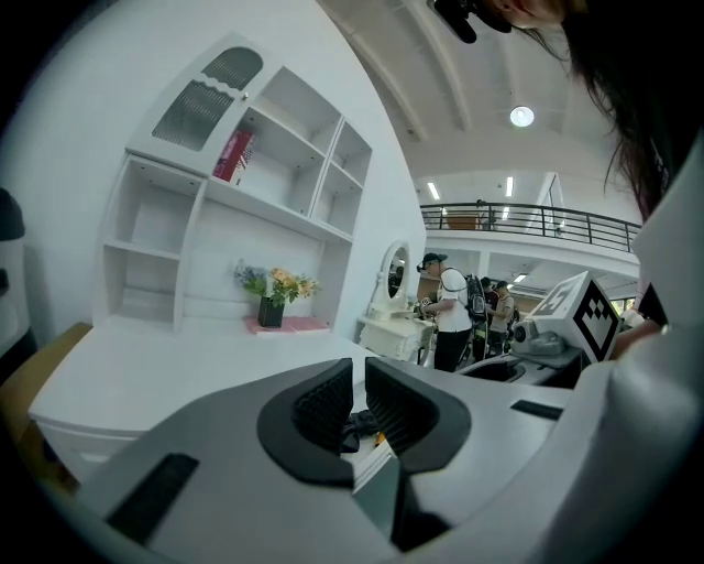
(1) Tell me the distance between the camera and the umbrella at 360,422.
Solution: 0.36 meters
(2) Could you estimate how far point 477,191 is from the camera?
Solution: 4.24 meters
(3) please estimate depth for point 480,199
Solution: 4.37 meters
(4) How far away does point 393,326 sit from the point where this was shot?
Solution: 1.36 meters
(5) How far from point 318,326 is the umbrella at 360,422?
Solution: 0.57 meters
